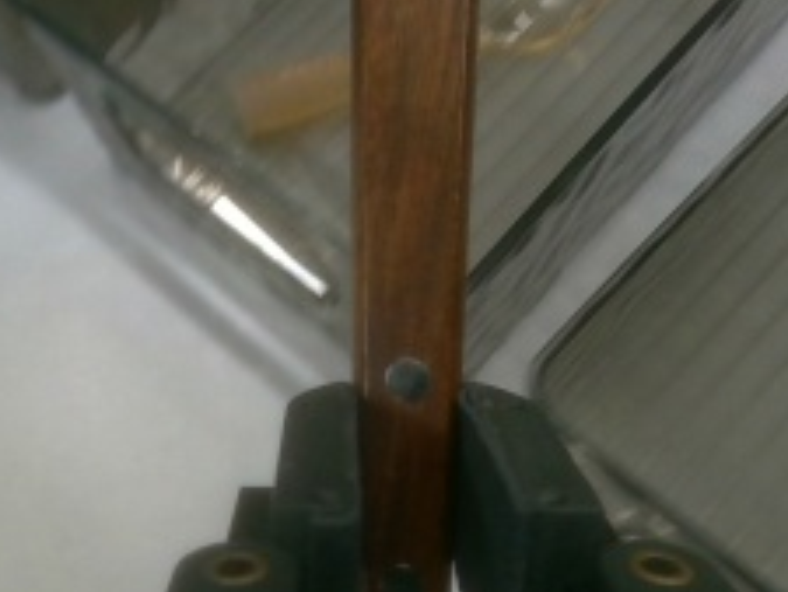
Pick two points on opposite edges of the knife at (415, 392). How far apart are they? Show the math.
True size ≈ 1.1 cm
Edge pixels: (358, 392), (457, 392)
Apparent size = 457 − 358 = 99 px
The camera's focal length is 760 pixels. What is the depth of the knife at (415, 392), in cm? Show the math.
Depth = focal length × true size ÷ apparent size = 760 × 1.1 ÷ 99 = 8.4 cm
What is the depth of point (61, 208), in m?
0.265
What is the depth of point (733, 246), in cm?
23.5
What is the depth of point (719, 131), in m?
0.246
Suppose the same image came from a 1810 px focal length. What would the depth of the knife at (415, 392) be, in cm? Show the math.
Depth = focal length × true size ÷ apparent size = 1810 × 1.1 ÷ 99 = 20.1 cm
